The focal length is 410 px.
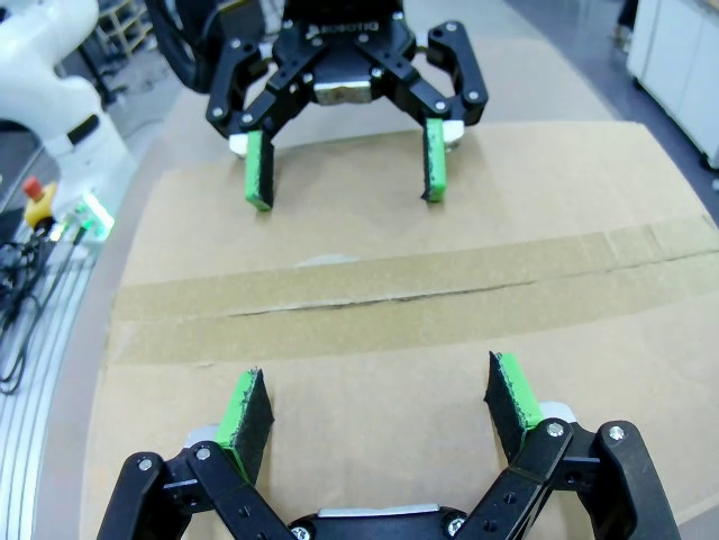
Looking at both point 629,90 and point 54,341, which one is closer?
point 54,341

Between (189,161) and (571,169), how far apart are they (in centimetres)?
40.4

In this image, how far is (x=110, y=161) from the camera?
1.720ft

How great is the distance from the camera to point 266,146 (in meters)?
0.21

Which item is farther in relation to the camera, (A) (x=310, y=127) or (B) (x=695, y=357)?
(A) (x=310, y=127)

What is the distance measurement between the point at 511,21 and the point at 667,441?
122.60 inches

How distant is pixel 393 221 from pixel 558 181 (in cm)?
9.9

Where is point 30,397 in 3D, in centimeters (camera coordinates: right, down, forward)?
(-47.0, 16.9, 43.4)

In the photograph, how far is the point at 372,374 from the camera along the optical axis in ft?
0.53

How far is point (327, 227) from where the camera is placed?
210mm

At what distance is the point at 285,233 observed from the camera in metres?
0.21

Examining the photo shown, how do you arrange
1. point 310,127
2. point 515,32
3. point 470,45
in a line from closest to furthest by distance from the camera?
point 470,45, point 310,127, point 515,32

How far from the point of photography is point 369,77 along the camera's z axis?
0.667 feet

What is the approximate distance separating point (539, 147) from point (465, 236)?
0.09 meters

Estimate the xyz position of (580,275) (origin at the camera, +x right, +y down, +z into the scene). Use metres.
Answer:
(0.103, -0.002, 0.174)

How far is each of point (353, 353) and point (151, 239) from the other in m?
0.14

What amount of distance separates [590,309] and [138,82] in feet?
11.07

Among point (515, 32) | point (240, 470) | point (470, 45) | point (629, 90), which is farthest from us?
point (515, 32)

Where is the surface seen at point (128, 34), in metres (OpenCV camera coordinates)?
(-2.127, -2.249, 2.871)

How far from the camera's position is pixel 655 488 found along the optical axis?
63mm

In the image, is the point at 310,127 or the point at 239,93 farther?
the point at 310,127

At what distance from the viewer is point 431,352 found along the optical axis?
16.3 centimetres

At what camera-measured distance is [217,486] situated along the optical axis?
8.0cm
